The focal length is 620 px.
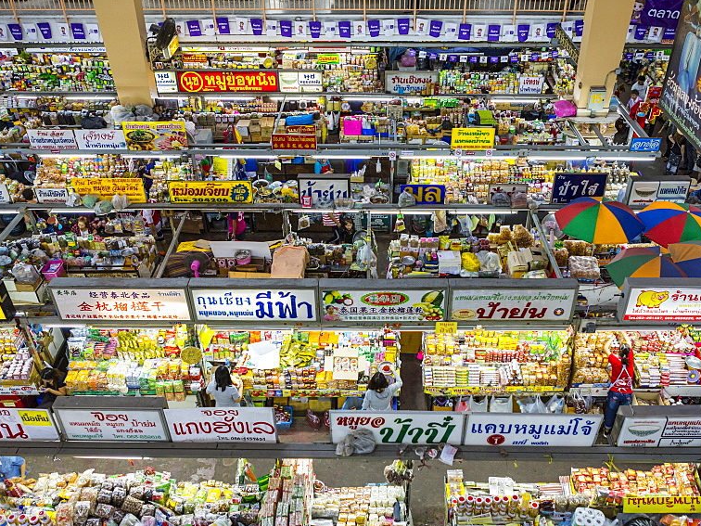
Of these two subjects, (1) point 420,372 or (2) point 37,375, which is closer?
(2) point 37,375

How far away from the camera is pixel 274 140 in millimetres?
12349

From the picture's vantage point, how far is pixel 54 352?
926 centimetres

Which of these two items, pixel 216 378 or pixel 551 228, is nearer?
pixel 216 378

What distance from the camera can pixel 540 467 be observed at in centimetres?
979

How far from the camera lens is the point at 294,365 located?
30.2 feet

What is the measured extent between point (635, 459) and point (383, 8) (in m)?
14.5

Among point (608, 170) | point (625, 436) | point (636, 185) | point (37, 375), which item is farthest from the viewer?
point (608, 170)

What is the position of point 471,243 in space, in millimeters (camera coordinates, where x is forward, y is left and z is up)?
(10805, -2111, 340)

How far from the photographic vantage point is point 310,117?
14.8 m

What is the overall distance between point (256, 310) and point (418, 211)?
4758mm

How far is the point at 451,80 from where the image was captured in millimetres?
16780

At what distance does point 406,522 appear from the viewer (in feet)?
24.0

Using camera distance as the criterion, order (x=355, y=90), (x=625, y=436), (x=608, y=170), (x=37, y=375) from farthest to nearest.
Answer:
(x=355, y=90) > (x=608, y=170) > (x=37, y=375) > (x=625, y=436)

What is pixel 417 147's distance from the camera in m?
12.4

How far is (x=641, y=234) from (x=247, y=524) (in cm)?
683

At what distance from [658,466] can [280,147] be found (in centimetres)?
855

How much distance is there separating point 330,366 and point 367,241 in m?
2.75

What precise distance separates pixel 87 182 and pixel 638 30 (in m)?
14.4

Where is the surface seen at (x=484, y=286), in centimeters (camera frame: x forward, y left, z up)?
(733, -158, -27)

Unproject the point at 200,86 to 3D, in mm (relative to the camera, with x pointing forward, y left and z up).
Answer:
(14840, 3552, 4186)

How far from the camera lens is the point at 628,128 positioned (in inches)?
701

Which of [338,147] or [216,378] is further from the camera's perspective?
[338,147]
